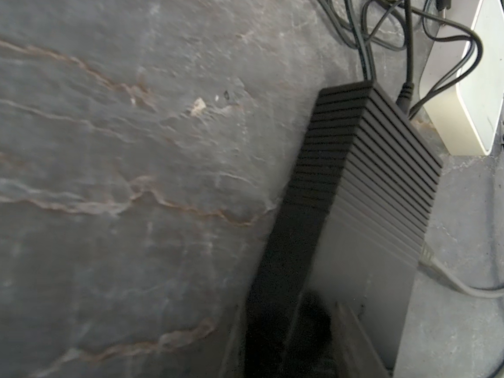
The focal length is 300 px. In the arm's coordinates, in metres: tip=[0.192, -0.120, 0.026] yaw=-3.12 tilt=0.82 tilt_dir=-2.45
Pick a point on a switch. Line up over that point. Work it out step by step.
Switch: pixel (368, 178)
Going straight down, the gripper lands at: (278, 325)
Error right in the picture ~ 0.039 m
Error up in the picture ~ 0.042 m
Picture right, in the arm's axes = (cos(yaw), sin(yaw)) = (cos(-3.12), sin(-3.12)) = (-1.000, -0.022)
Picture up, in the arm's axes = (-sin(yaw), cos(yaw)) = (0.022, -1.000)
Move = error right * picture right + error up * picture up = 0.039 * (-1.000, -0.022) + 0.042 * (0.022, -1.000) = (-0.038, -0.043) m
New position = tip + move = (0.192, -0.120) + (-0.038, -0.043) = (0.154, -0.163) m
Distance to move = sqrt((-0.038)**2 + (-0.043)**2) = 0.057 m
Already lined up (within 0.02 m)? 0.057 >= 0.02, so no
